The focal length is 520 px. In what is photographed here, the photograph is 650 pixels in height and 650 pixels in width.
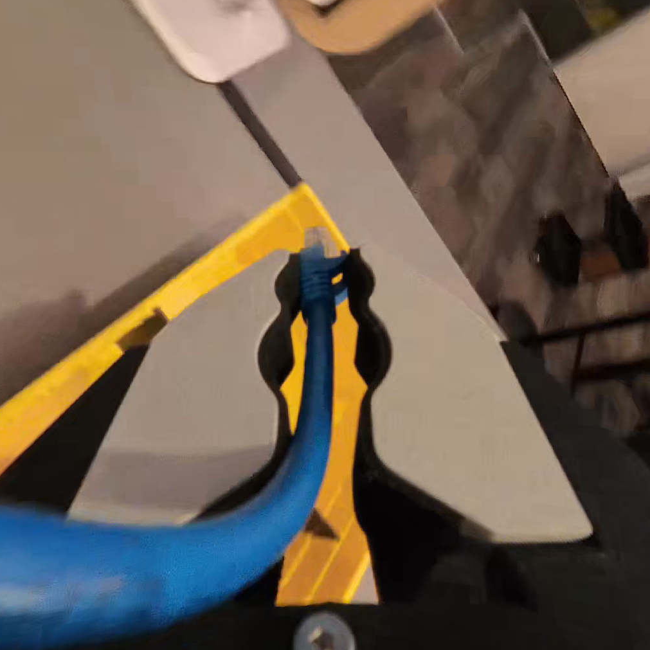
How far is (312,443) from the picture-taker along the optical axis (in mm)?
86

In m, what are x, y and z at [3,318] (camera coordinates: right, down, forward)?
(-0.196, -0.007, 0.320)

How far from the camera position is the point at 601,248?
2.589m

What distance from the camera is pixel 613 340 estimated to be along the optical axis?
3.029 m

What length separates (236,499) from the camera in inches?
2.79

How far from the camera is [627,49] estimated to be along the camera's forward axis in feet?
10.676

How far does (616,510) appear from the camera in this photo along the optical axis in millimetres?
69

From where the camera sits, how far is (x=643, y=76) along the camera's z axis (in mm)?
3324

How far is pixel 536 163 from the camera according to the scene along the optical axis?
2.919 m

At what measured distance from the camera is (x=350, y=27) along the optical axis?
363mm

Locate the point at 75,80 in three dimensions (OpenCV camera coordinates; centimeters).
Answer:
(-18.7, -18.7, 37.7)

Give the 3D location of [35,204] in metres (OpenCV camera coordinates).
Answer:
(-0.193, -0.084, 0.343)
